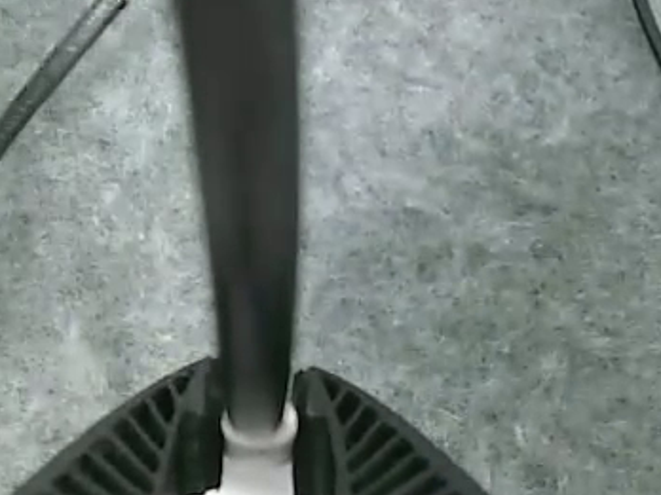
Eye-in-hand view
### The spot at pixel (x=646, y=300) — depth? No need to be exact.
Looks like 21 centimeters.

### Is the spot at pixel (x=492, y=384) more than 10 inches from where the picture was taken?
No.

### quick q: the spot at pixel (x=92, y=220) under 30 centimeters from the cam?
Yes.

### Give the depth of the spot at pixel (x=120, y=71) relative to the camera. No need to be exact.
21 centimeters or so.

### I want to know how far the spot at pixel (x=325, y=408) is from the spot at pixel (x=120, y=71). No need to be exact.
That's roughly 12 centimeters.

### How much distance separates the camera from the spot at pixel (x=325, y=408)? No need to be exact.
I'd say 12 centimeters.

